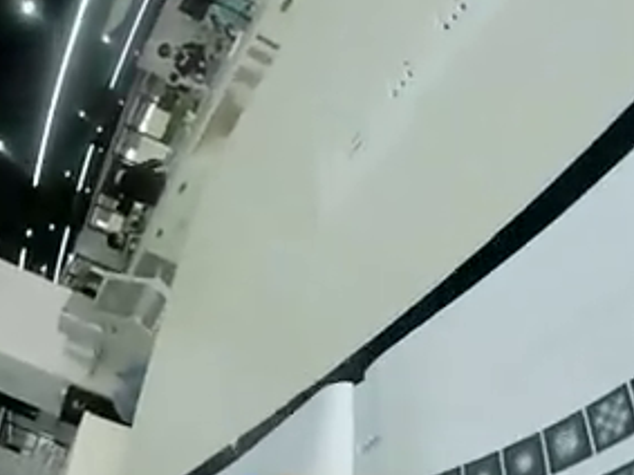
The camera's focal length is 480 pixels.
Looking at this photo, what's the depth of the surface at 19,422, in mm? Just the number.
3872
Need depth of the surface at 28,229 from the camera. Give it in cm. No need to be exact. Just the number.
449
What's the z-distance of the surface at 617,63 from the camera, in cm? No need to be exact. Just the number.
9
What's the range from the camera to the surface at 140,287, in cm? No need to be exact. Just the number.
295
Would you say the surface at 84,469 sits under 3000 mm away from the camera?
yes
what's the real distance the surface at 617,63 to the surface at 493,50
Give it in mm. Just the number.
59
